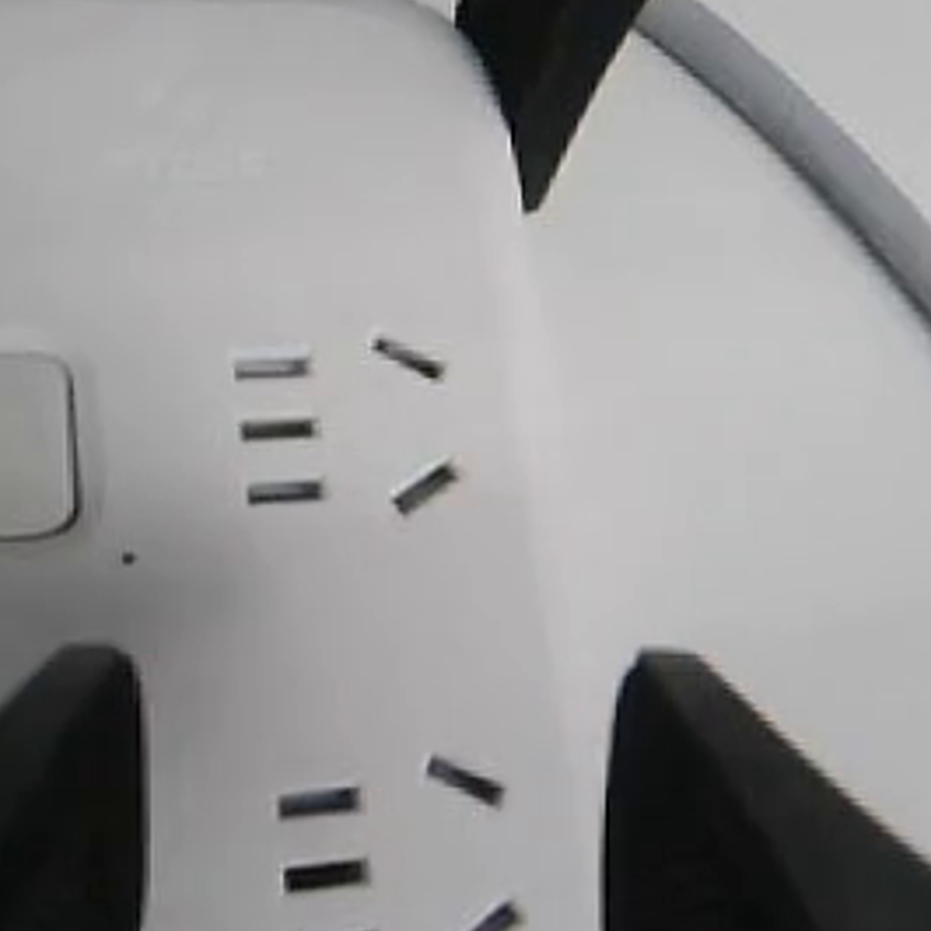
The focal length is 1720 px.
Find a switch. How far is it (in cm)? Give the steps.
Pixel: (15, 449)
Edges: (15, 355), (15, 540)
Size in pixels = 540 - 355 = 185 px
True size ~ 1.8 cm
Distance from the camera = focal length * true size / size in pixels = 1720 * 1.8 / 185 = 16.7 cm
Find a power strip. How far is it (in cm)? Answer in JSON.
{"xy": [176, 274], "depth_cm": 16.9}
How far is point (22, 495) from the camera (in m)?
0.158
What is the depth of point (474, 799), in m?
0.160
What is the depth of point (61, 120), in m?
0.171
